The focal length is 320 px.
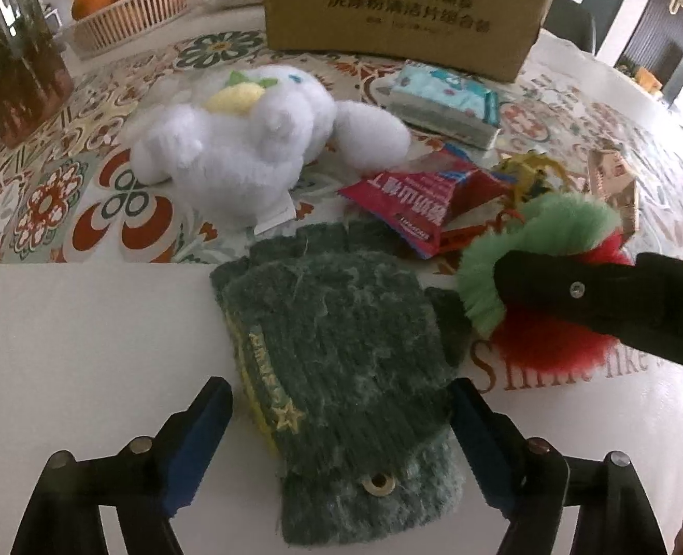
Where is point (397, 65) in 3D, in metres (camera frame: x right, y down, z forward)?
(0.050, -0.192, 0.239)

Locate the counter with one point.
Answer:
(57, 349)

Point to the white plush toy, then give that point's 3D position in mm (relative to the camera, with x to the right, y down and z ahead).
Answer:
(248, 147), at (-35, -50, 110)

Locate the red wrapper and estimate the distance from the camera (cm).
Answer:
(425,204), 14.3 cm

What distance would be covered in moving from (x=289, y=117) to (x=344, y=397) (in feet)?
0.32

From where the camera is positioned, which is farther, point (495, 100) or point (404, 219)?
point (495, 100)

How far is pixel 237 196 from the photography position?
122mm

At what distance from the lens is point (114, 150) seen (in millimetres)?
192

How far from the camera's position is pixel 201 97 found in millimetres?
117

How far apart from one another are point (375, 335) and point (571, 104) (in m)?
0.38

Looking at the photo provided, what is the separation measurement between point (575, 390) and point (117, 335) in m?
0.24

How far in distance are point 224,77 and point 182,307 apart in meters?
0.11

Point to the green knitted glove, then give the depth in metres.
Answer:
(342, 359), 0.104 metres

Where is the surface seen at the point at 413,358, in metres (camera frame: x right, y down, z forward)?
(0.025, 0.028, 0.107)

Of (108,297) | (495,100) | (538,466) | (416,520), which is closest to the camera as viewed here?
(538,466)

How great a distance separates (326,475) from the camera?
0.278 feet

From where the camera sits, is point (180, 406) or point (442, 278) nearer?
point (180, 406)

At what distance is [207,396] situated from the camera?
0.306ft

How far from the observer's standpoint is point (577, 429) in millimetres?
120

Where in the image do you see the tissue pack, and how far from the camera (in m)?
[445, 100], 0.175 m

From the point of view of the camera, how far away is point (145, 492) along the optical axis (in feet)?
0.17

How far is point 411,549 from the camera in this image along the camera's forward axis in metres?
0.10
